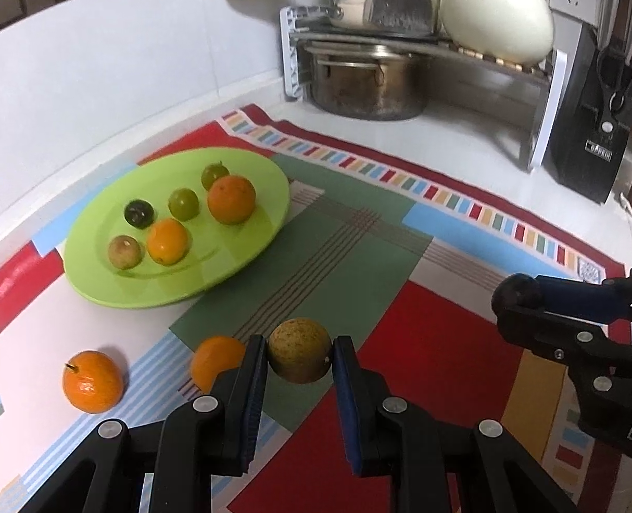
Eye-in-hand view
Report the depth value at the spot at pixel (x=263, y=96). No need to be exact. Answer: Roughly 45cm.
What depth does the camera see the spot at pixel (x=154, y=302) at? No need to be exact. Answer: Roughly 19cm.
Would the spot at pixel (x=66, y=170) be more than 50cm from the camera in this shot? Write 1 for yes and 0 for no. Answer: 0
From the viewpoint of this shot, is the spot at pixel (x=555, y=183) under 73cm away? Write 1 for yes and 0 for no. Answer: 1
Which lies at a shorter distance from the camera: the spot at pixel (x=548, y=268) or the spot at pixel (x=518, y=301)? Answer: The spot at pixel (x=518, y=301).
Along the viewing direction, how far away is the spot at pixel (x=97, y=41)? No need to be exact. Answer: Depth: 23cm.
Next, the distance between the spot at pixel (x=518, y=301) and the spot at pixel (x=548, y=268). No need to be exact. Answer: It comes to 14cm.
